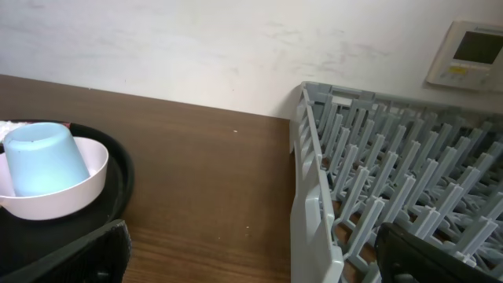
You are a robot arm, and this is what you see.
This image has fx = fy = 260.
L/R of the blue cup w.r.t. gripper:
left
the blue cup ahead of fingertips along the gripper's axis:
15.0 cm
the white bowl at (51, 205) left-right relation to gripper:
left
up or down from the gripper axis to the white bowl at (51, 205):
down
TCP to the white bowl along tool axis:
13.7 cm
